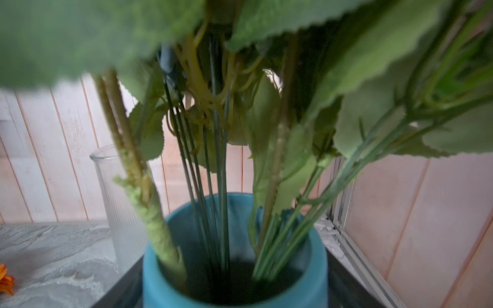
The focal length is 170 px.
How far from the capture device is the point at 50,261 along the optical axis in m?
0.31

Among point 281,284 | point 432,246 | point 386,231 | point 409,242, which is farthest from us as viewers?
point 386,231

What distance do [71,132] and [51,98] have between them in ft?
0.24

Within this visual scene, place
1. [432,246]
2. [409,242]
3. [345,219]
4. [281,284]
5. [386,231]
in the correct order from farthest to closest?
[345,219]
[386,231]
[409,242]
[432,246]
[281,284]

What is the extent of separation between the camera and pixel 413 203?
0.26 m

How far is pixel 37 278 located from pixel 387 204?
2.001 ft

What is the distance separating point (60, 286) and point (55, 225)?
0.19 metres

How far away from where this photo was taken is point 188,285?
0.210 feet

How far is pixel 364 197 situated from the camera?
350 mm

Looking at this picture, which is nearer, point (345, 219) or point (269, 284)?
point (269, 284)

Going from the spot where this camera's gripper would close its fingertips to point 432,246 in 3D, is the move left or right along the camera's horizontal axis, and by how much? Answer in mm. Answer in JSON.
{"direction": "right", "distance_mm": 280}

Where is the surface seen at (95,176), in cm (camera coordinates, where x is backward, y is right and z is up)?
(-41.6, -33.6, -5.8)

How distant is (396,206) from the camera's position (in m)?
0.29

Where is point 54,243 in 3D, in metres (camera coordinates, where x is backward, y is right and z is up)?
(-0.352, -0.368, -0.178)

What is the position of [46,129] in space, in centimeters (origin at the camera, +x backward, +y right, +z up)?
(-38.3, -41.9, 4.7)

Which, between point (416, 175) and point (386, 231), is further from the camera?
point (386, 231)

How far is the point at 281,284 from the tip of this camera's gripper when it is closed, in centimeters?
3.6

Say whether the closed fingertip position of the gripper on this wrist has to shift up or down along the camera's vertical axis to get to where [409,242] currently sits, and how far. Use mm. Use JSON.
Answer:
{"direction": "down", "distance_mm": 84}

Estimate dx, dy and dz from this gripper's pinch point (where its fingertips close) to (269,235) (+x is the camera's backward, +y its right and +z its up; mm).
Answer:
(25, 15, 18)

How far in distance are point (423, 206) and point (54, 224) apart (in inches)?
28.29

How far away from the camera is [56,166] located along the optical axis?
1.334ft

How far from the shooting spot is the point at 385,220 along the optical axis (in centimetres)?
30.9

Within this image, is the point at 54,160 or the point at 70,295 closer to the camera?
the point at 70,295

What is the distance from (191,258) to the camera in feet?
0.27

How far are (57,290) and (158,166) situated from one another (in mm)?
242

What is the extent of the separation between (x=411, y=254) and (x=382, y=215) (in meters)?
0.06

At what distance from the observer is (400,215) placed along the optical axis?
28.3cm
